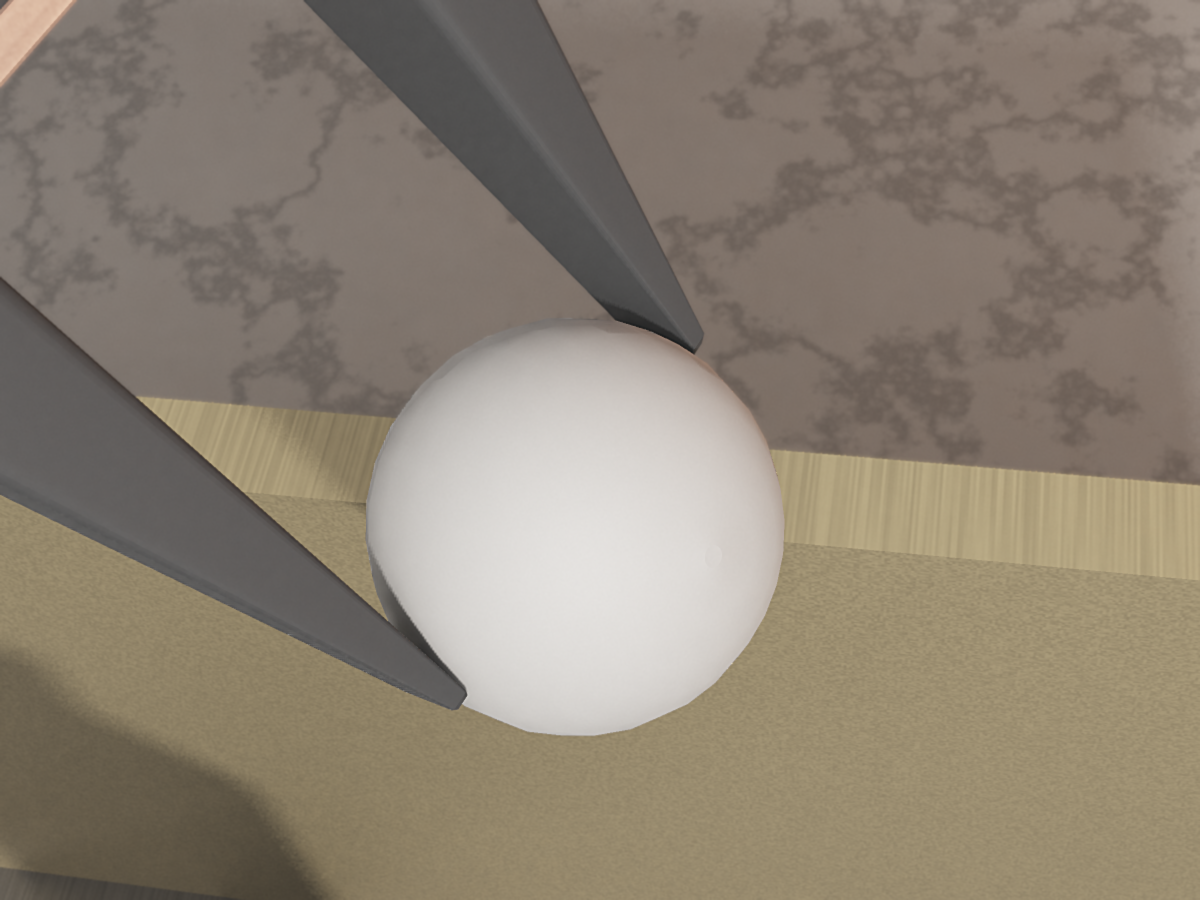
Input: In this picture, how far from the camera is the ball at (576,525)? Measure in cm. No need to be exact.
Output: 25 centimeters
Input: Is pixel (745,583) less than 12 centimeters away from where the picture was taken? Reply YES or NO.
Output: NO
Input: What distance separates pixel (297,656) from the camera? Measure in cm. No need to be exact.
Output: 40 centimeters
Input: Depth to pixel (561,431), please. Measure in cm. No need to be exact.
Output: 25 centimeters
